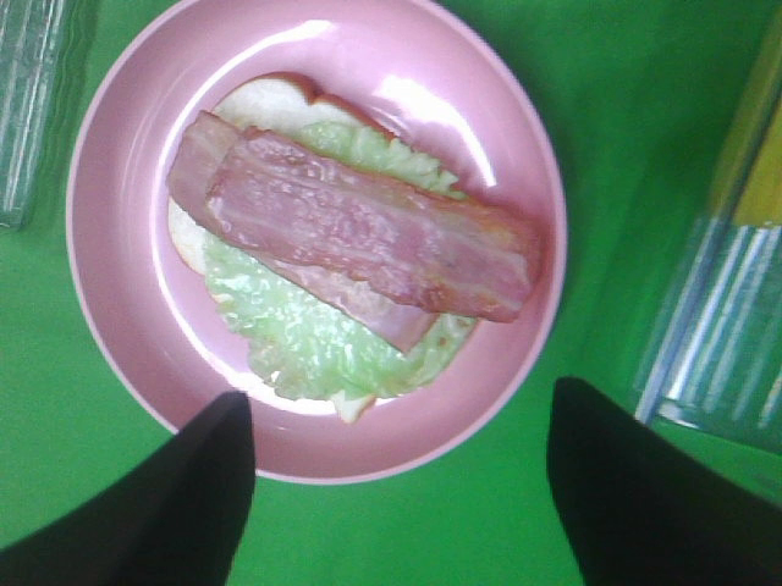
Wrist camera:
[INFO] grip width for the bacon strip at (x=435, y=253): 1.7 inches.
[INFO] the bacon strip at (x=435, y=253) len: 5.2 inches.
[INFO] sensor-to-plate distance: 9.7 inches.
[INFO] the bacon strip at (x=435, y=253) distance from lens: 9.4 inches.
